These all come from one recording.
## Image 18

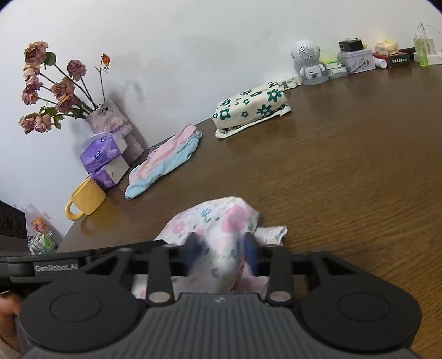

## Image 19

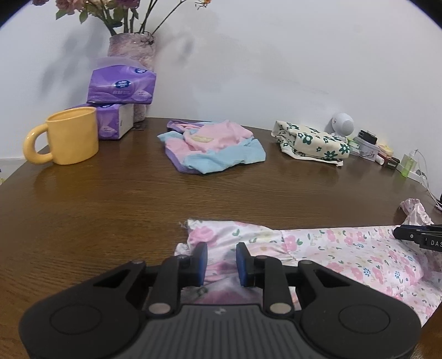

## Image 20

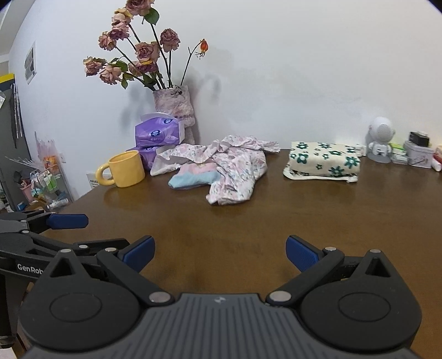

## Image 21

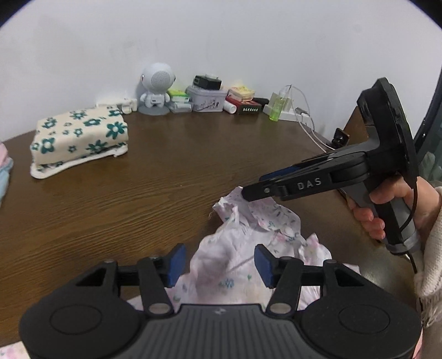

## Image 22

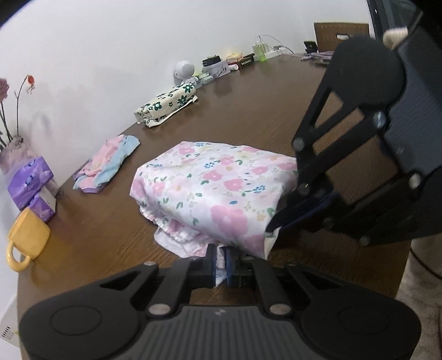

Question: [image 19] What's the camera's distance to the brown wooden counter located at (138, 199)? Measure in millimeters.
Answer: 224

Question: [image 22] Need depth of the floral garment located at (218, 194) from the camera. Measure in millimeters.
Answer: 153

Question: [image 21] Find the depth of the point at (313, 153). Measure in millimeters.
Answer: 521

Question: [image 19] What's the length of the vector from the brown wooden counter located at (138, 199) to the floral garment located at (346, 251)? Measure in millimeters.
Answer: 244

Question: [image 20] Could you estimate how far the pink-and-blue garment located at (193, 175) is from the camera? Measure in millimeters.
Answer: 463

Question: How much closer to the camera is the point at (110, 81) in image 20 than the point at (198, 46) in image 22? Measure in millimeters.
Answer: 219

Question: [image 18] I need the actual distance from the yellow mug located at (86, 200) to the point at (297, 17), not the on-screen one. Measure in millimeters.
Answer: 817

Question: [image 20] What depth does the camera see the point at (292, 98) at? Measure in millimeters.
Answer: 579

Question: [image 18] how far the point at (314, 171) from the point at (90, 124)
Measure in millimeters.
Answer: 703

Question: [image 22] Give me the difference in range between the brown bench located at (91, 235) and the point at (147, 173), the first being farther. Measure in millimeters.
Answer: 62

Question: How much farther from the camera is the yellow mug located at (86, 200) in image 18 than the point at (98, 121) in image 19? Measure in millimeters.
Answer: 177

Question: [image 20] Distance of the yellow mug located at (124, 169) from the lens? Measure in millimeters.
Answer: 505

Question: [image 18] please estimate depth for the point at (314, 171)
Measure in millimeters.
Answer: 234

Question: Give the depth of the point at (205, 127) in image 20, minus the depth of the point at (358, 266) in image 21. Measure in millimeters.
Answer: 493

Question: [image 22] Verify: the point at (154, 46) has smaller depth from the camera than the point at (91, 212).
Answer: No.

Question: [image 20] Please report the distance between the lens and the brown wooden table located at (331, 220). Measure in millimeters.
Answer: 298

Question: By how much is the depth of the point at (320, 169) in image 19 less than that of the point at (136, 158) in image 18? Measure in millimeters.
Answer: 284

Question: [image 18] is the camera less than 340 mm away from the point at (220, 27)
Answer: No.

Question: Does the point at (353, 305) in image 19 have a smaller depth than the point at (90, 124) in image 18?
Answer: Yes.

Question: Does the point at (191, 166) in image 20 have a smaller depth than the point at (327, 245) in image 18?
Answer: No.

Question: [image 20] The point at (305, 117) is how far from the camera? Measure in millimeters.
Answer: 591

